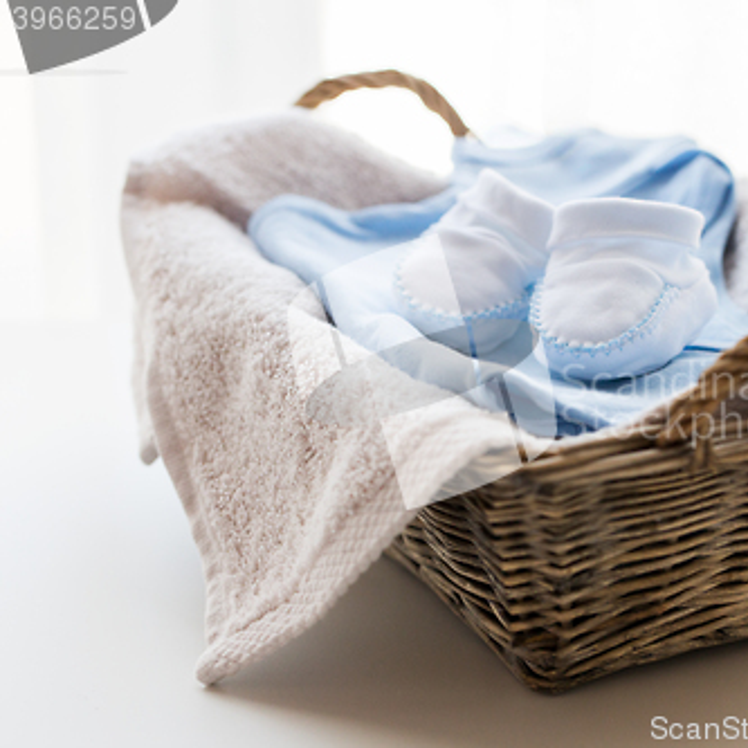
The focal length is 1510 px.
Determine the physical width of the baby bootie located at (621, 288). A rough figure will do.
about 82mm
Which of the pair of baby booties and the wicker basket is the camera farther from?
the pair of baby booties
Let me know the length of the pair of baby booties. A rough figure will do.
about 151mm
